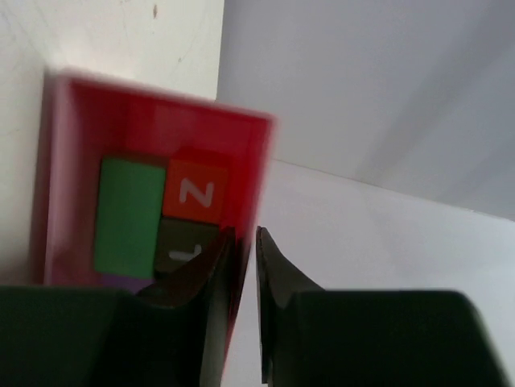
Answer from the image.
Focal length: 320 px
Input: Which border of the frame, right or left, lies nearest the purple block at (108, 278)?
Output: left
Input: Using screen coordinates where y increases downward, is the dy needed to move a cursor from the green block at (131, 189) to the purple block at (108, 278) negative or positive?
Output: positive
